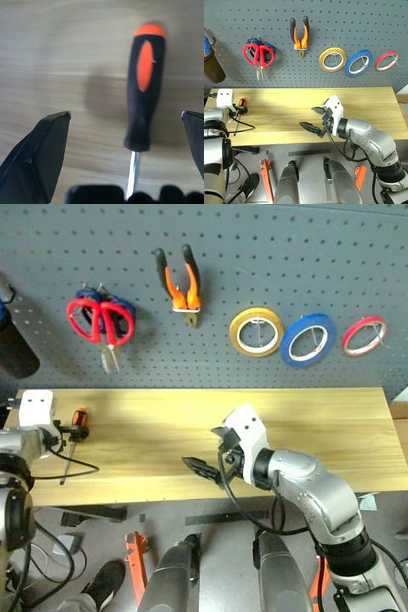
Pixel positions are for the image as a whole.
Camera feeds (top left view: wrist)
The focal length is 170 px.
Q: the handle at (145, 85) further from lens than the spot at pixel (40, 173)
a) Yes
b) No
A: a
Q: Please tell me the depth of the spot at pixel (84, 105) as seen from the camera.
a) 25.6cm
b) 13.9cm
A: b
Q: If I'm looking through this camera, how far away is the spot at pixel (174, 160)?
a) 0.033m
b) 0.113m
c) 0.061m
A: b
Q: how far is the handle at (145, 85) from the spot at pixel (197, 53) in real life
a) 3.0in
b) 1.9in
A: b
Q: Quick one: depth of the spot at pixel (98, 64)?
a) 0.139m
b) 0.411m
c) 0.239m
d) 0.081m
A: a
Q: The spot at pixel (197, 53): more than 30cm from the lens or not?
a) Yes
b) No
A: b
